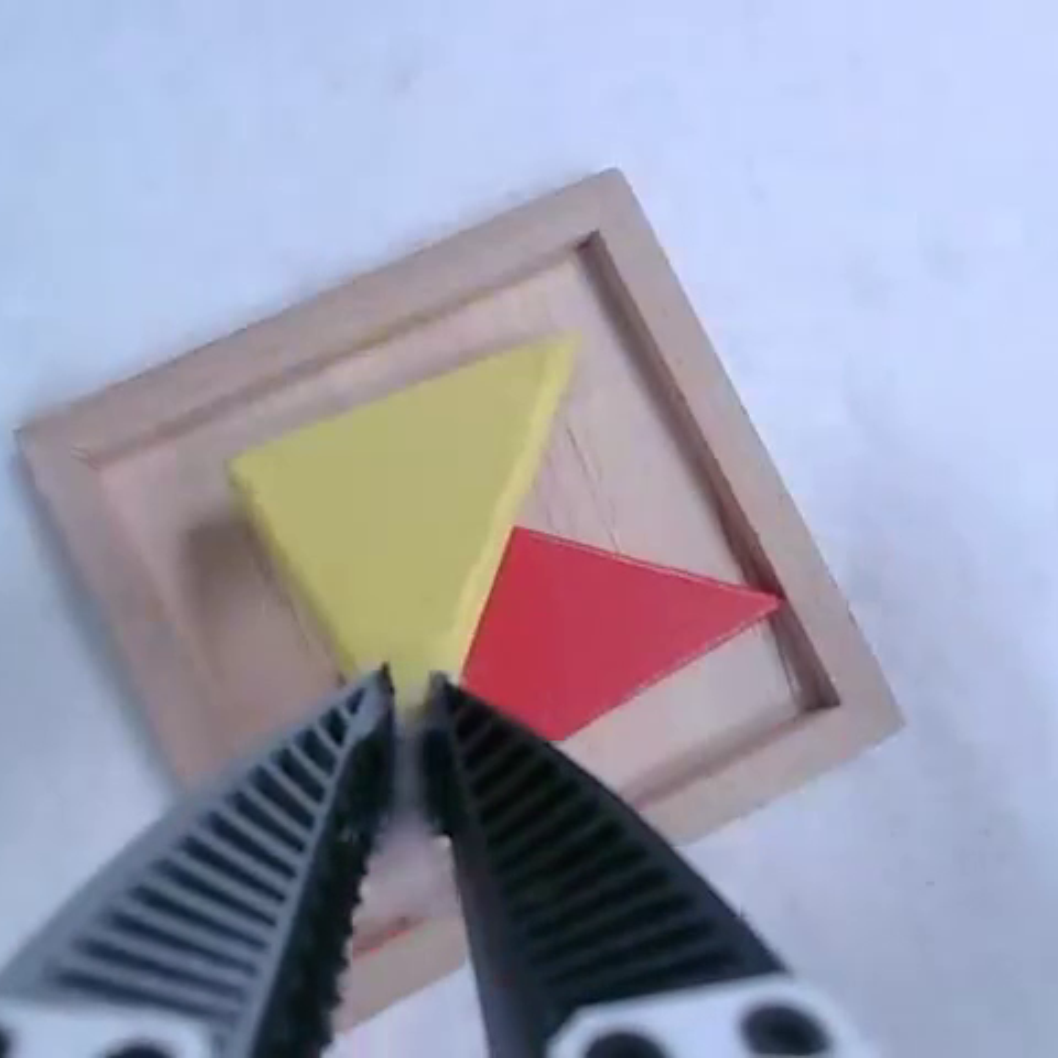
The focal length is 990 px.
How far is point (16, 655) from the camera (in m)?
0.18
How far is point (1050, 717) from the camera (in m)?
0.20
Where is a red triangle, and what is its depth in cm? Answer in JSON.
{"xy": [583, 627], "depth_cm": 18.3}
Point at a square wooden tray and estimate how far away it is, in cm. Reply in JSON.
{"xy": [657, 472], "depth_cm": 19.4}
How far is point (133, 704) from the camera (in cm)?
18.1
